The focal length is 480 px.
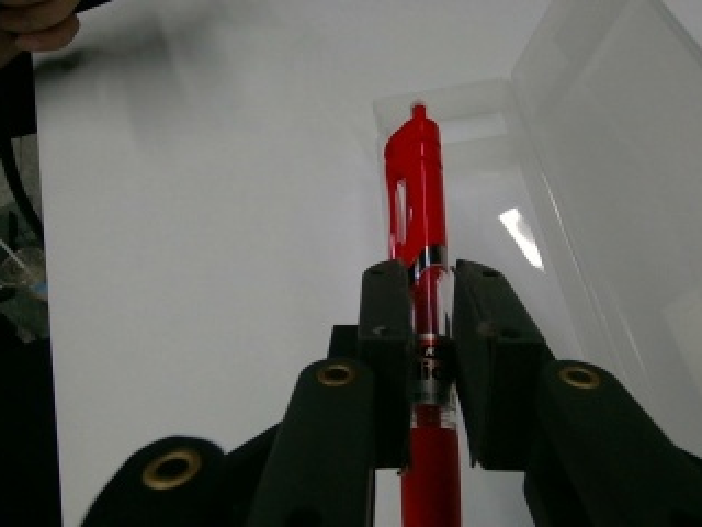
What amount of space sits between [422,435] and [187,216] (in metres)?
0.21

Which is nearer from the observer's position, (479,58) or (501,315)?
(501,315)

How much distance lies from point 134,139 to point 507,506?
0.29 m

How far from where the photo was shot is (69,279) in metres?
0.25

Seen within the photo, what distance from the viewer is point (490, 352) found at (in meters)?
0.07

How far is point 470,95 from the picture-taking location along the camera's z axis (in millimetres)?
265

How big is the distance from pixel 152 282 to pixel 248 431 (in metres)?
0.10

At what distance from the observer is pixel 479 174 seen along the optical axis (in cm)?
23.4

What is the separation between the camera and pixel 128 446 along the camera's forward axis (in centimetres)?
19.4

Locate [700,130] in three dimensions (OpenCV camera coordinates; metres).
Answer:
(0.103, -0.039, 0.134)

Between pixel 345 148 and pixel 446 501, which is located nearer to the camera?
pixel 446 501

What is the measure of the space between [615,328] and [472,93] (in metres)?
0.15

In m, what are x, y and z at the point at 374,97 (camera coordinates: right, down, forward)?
(0.014, -0.099, 0.285)

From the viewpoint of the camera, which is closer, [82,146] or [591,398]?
[591,398]

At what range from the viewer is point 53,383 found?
21.8 cm

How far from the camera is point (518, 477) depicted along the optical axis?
0.16m

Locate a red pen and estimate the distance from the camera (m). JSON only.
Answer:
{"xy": [420, 209], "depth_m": 0.099}

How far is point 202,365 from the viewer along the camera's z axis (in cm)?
20.7
